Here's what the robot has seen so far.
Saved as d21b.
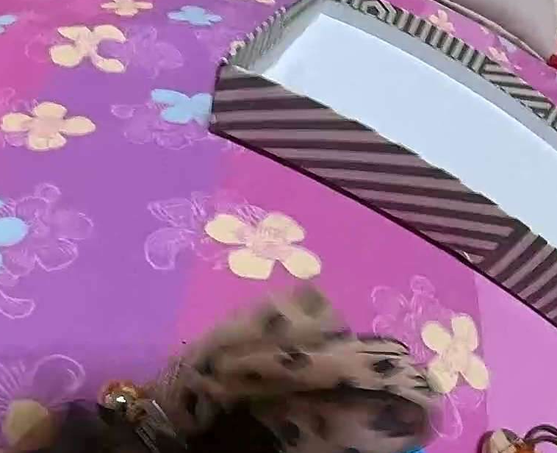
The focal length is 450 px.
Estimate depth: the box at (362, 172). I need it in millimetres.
199

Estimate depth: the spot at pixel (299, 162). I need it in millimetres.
210

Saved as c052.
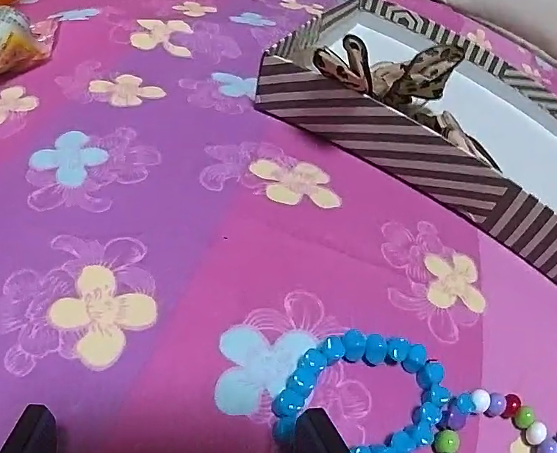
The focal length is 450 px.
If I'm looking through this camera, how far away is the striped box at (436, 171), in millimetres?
233

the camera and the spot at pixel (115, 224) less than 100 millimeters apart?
no

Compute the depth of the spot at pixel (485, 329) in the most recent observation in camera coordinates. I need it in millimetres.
192

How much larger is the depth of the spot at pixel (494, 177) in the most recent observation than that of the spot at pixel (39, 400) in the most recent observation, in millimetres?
94

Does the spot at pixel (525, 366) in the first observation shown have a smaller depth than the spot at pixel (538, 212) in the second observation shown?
yes

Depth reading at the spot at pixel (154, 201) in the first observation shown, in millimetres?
177

